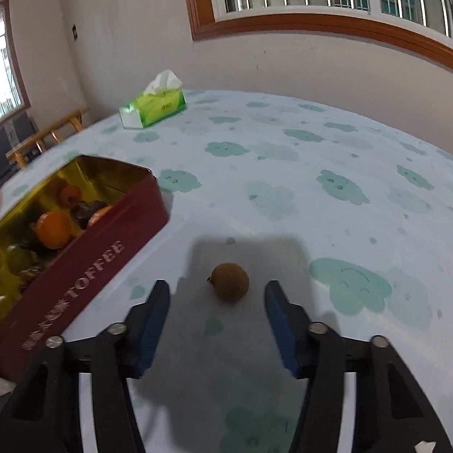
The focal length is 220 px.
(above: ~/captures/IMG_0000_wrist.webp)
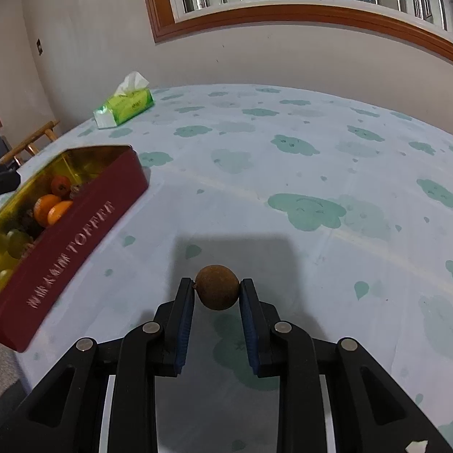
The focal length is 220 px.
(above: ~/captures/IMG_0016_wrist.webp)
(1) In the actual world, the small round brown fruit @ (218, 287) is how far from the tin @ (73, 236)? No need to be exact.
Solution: About 131 millimeters.
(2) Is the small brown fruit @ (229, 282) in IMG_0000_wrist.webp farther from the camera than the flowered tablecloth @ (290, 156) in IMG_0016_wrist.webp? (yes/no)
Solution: No.
